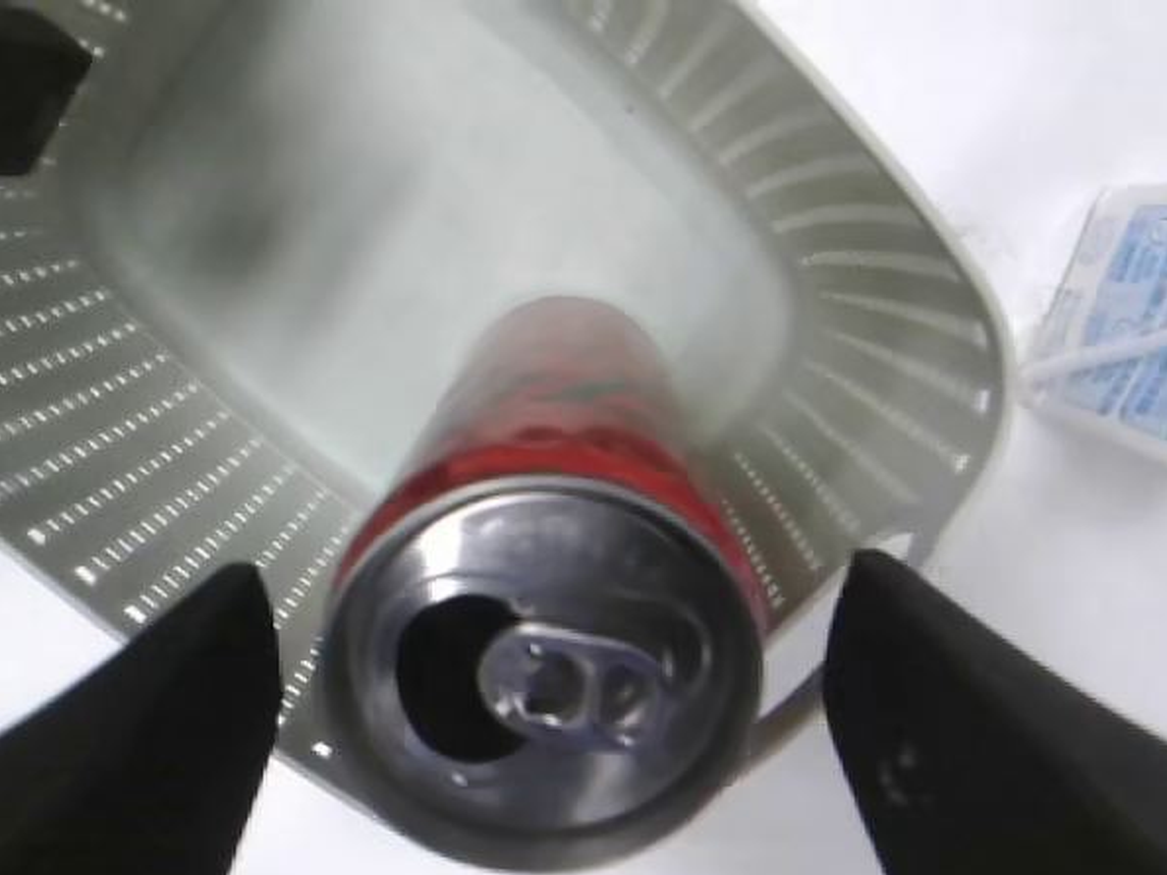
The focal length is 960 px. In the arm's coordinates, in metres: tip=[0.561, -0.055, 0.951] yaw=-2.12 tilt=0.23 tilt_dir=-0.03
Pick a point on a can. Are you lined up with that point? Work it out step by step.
Can: pixel (543, 647)
Spot straight below the gripper: (557, 638)
Error right in the picture ≈ 0.001 m
Error up in the picture ≈ 0.011 m
Picture right, in the arm's axes = (cos(yaw), sin(yaw)) = (cos(-2.12), sin(-2.12)) = (-0.522, -0.853)
Picture up, in the arm's axes = (-sin(yaw), cos(yaw)) = (0.853, -0.522)
Move = error right × picture right + error up × picture up = 0.001 × (-0.522, -0.853) + 0.011 × (0.853, -0.522) = (0.009, -0.007) m
New position = tip + move = (0.561, -0.055) + (0.009, -0.007) = (0.570, -0.062) m
Distance to move = √(0.009² + (-0.007)²) = 0.011 m
Lined up (within 0.02 m)? 0.011 < 0.02, so yes
